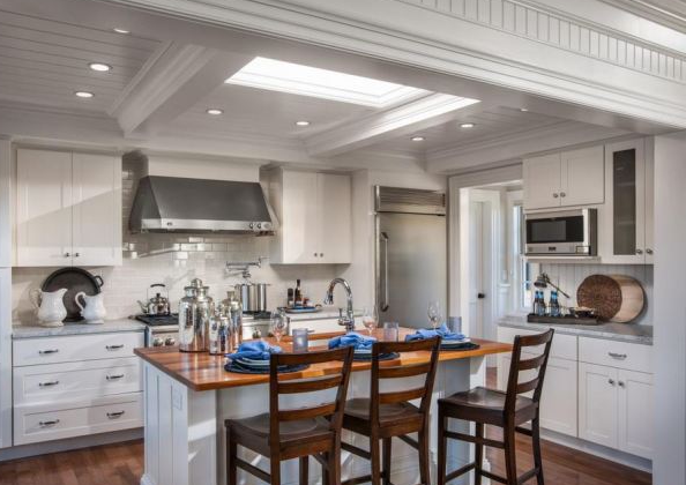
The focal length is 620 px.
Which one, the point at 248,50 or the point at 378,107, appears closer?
the point at 248,50

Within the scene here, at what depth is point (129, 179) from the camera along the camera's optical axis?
17.6 feet

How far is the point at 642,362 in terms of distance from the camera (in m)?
3.94

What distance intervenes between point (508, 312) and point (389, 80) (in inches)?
211

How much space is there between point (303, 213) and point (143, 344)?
191 cm

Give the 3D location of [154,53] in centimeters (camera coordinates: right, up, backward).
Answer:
(-98, 98, -321)

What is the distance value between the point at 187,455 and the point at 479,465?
1592 millimetres

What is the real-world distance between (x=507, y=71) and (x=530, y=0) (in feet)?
1.15

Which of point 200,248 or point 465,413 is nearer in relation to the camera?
point 465,413

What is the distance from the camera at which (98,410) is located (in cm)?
463

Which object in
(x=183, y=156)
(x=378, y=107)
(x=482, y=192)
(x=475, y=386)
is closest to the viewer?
(x=475, y=386)

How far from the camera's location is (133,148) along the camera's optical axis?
16.0ft

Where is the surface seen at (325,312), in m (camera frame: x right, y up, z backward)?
(-0.17, -0.65, -5.75)

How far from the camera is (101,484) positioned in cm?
389

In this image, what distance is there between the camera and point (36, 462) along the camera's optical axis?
14.3ft

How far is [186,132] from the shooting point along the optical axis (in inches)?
194

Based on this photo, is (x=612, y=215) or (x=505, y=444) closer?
(x=505, y=444)

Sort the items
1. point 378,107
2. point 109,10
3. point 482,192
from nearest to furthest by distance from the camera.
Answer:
point 109,10, point 378,107, point 482,192

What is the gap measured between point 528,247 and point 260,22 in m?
3.54

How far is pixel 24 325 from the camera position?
16.0 feet

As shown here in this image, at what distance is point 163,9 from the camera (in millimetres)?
1903

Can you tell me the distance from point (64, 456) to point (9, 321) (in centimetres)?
105

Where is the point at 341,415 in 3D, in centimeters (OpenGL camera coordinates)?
(-1, -74, -265)
